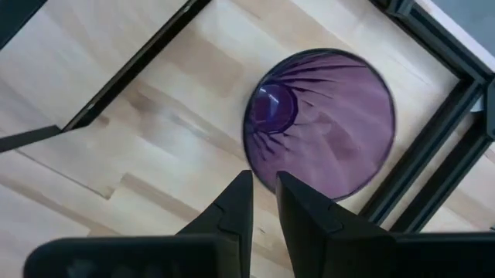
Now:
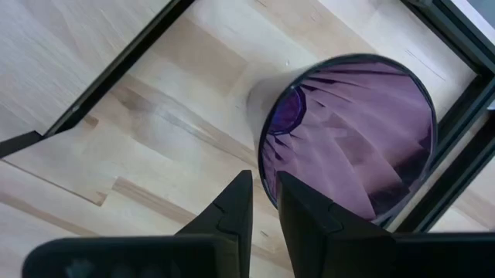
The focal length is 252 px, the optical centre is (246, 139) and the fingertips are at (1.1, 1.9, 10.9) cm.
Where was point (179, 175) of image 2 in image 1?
[182, 172]
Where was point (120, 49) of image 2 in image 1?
[131, 53]
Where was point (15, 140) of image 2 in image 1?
[35, 132]
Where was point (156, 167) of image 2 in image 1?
[161, 163]
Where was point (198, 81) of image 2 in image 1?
[199, 85]
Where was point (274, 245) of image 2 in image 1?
[272, 242]
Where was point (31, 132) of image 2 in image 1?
[51, 126]
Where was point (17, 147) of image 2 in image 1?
[34, 138]
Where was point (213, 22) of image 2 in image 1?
[213, 31]
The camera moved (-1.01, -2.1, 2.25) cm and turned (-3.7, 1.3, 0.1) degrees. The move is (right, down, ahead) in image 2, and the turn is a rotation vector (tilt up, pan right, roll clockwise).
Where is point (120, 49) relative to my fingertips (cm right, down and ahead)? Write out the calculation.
Match in image 1: (131, 53)
Lens distortion: small
Without the rotation = (131, 53) rotated by (3.7, -1.3, -0.1) degrees = (121, 34)
Parallax in y = 34 - 49 = -15 px
Pixels from centre = 34 - 139 = -105 px
Depth = (focal length * move down - pixels from centre * move ahead) / parallax = (252 * (-2.1) - (-105) * 2.25) / (-15) = (-529.2 - (-236.25)) / (-15) = -292.95 / (-15) = 19.5 cm
Right of the camera ~ -9.9 cm
Down from the camera ~ -7.1 cm
Offset = (right, down, depth) - fingertips = (-9.9, -7.1, 19.5) - (1.1, 1.9, 10.9) = (-11.0, -9.0, 8.6) cm
Between the fingers? no
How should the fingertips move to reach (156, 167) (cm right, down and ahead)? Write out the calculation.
Match in image 1: (161, 163)
Lens distortion: small
Without the rotation = (161, 163) rotated by (3.7, -1.3, -0.1) degrees = (155, 147)
Parallax in y = 147 - 167 = -20 px
Pixels from centre = 147 - 139 = 8 px
Depth = (focal length * move down - pixels from centre * move ahead) / parallax = (252 * (-2.1) - 8 * 2.25) / (-20) = (-529.2 - 18) / (-20) = -547.2 / (-20) = 27.4 cm
Right of the camera = (x - centre x) * depth / focal length = (156 - 246) * 27.4 / 252 = -9.8 cm
Down from the camera = (y - centre y) * depth / focal length = (167 - 139) * 27.4 / 252 = 3.0 cm
Offset = (right, down, depth) - fingertips = (-9.8, 3.0, 27.4) - (1.1, 1.9, 10.9) = (-10.9, 1.1, 16.5) cm
Between the fingers? no
